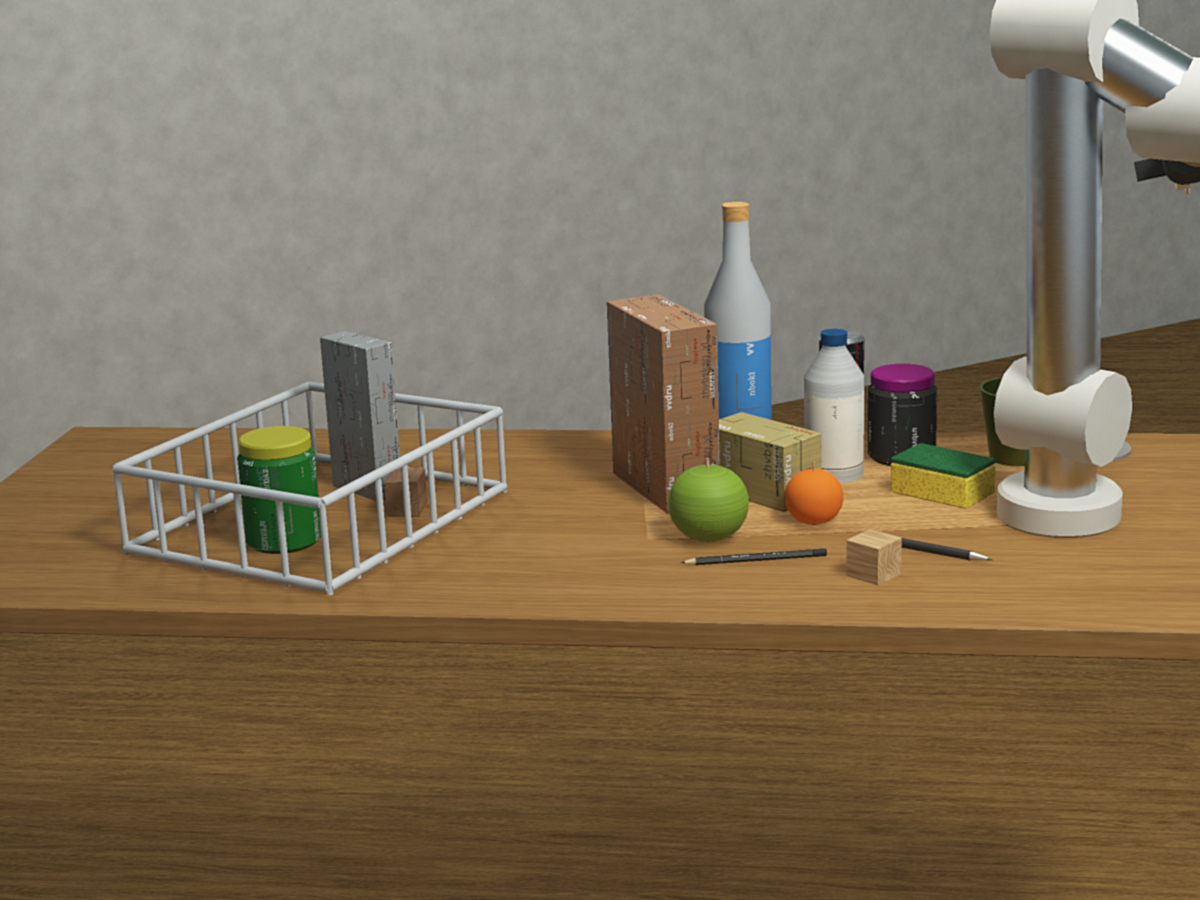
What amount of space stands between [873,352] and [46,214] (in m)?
2.495

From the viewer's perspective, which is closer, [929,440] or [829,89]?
[929,440]

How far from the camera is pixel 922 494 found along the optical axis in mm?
2044

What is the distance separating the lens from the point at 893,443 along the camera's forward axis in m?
2.139

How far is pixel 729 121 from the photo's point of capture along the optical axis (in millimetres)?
5224

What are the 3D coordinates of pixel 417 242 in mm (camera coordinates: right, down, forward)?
(-475, -540, 4874)

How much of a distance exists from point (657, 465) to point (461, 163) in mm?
2968

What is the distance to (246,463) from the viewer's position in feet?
6.365

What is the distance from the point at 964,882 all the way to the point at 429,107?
2577mm

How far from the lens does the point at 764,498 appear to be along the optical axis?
6.700ft

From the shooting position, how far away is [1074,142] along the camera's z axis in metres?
1.802

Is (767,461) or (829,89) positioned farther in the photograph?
(829,89)

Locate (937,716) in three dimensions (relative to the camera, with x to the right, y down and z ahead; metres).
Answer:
(0.647, 0.511, 3.591)

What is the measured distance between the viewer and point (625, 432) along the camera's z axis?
2.112m

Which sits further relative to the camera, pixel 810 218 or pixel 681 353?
pixel 810 218

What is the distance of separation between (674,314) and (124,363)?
284.4 cm

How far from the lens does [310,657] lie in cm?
396.3
